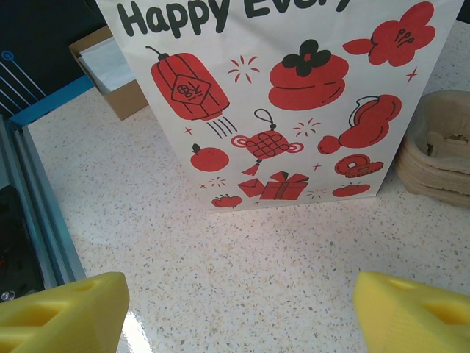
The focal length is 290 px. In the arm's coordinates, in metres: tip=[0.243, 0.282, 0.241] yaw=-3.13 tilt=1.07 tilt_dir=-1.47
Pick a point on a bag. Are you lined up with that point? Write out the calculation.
Bag: at (265, 90)
Going straight down, the gripper lands at: (278, 345)
Error right in the image ≈ 0.014 m, ignoring height (the point only appears left of the landing spot because of the viewpoint)
Error up in the image ≈ 0.147 m
Image right, in the arm's axes = (cos(yaw), sin(yaw)) = (cos(-3.13), sin(-3.13)) = (-1.000, -0.012)
Image up, in the arm's axes = (-sin(yaw), cos(yaw)) = (0.012, -1.000)
Move = error right × image right + error up × image up = 0.014 × (-1.000, -0.012) + 0.147 × (0.012, -1.000) = (-0.012, -0.147) m
Target = tip + move = (0.243, 0.282) + (-0.012, -0.147) = (0.231, 0.135) m
Length of the move = √((-0.012)² + (-0.147)²) = 0.147 m
Lined up (within 0.02 m)? 0.147 ≥ 0.02, so no
